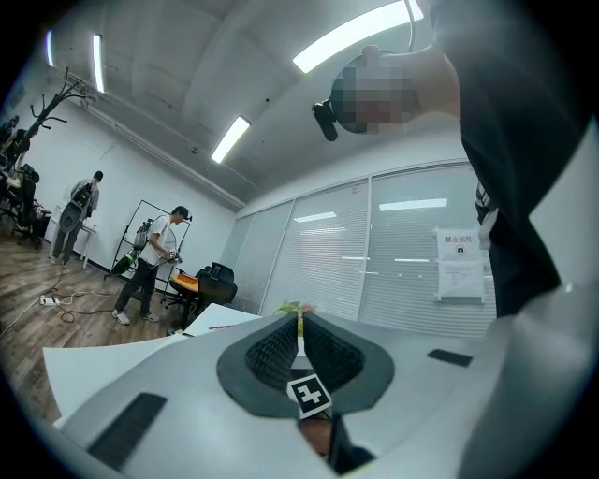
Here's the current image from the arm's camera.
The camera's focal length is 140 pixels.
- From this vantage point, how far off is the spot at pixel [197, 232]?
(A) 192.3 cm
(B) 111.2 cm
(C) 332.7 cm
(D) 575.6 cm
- C
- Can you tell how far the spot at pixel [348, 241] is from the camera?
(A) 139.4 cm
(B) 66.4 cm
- A
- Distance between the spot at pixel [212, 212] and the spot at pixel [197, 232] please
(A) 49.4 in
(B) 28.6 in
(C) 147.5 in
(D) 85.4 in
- B
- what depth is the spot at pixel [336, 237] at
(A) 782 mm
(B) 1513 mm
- B
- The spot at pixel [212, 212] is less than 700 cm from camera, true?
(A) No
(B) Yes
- B
